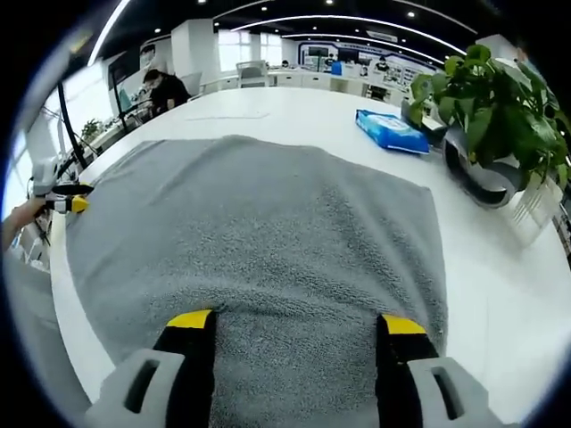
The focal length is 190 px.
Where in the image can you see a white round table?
[500,294]

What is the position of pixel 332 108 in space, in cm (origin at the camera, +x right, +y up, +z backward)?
(11.8, 35.6, -47.9)

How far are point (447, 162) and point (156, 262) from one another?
17.39 inches

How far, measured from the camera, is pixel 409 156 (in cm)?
28.0

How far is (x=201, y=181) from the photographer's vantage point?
220 mm

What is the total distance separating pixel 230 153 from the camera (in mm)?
268

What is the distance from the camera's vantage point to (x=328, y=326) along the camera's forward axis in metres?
0.100

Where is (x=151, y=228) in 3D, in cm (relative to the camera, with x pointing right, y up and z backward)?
(-15.9, -0.3, -16.6)

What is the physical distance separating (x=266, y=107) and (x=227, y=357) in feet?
1.920

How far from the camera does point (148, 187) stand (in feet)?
0.722

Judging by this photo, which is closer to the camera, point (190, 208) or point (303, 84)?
point (190, 208)

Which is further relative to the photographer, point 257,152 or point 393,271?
point 257,152

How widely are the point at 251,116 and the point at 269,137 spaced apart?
0.176m

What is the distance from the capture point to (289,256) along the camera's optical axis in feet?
0.477

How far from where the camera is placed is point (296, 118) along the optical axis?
39.0 cm

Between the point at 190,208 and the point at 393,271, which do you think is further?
the point at 190,208

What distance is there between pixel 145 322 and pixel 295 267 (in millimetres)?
124

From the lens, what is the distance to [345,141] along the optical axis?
0.301 metres
